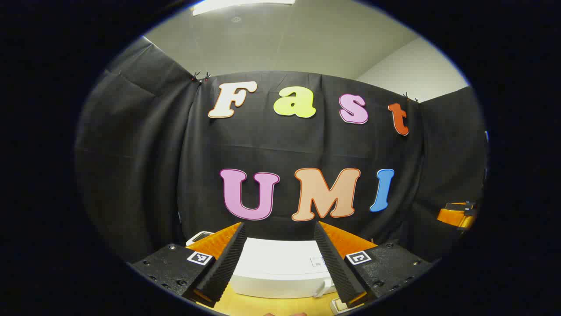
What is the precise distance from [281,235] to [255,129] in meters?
0.614

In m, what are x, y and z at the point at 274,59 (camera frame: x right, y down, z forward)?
(-0.087, -1.598, 1.477)

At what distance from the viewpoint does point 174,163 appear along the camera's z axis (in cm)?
61.3

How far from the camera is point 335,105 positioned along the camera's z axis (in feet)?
2.147

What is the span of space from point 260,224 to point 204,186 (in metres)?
0.355

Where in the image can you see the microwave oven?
(280, 267)

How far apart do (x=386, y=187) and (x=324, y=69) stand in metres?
2.115

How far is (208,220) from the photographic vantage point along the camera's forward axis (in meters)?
0.627

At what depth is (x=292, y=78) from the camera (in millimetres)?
703

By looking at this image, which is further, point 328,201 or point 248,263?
point 328,201

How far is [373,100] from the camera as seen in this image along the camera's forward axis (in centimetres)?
64.6

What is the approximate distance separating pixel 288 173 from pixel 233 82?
0.715 meters

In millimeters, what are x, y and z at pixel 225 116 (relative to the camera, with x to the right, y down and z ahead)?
(-297, -271, 682)

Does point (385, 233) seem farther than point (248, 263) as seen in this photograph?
Yes

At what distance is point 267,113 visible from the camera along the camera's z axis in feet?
2.185

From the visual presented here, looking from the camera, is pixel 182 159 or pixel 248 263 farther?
pixel 182 159

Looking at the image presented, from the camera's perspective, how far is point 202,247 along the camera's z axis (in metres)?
0.078

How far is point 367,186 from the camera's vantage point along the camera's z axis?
1.994ft
